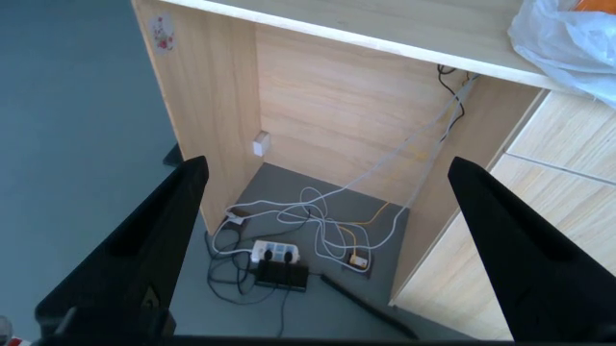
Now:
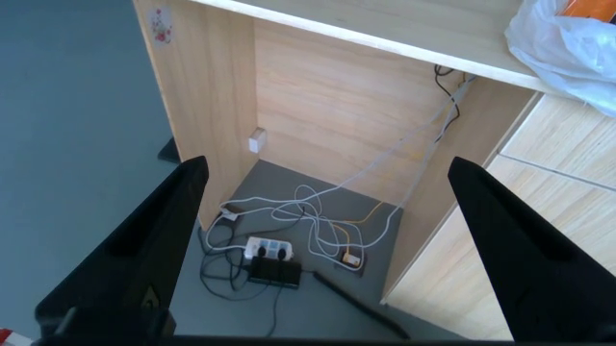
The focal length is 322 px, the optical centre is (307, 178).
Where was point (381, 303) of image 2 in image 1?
[390, 304]
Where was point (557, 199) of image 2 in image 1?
[566, 197]
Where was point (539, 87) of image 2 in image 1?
[545, 85]
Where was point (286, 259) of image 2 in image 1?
[292, 261]
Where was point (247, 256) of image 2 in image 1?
[254, 259]
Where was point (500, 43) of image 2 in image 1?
[504, 42]
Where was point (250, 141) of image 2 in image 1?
[254, 145]
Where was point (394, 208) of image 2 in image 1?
[400, 208]
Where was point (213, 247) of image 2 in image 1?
[219, 251]
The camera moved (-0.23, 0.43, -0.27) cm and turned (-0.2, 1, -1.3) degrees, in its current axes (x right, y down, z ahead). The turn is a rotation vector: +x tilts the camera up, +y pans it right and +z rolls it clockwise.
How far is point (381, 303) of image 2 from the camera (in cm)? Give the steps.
In image 1: (390, 304)
Lens distortion: small
Corrected for the turn = (390, 304) rotated by (0.2, -1, 1.3) degrees = (381, 304)
Disparity in y = 304 - 303 = 1 px, too small to triangulate
Depth ≈ 113.9 cm
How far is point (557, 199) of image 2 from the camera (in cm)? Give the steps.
In image 1: (566, 197)
Lens distortion: small
Corrected for the turn = (566, 197) rotated by (0.2, -1, 1.3) degrees = (556, 201)
Disparity in y = 201 - 199 = 2 px, too small to triangulate
Depth ≈ 58.6 cm
